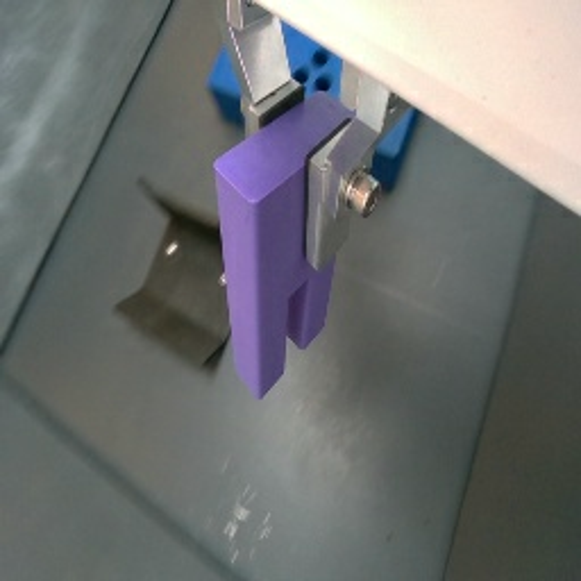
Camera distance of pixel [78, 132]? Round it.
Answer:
Roughly 47 centimetres.
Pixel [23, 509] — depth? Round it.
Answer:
Roughly 33 centimetres.
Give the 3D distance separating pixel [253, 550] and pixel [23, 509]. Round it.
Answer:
Roughly 22 centimetres.
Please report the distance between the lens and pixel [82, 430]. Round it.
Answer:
Roughly 40 centimetres.
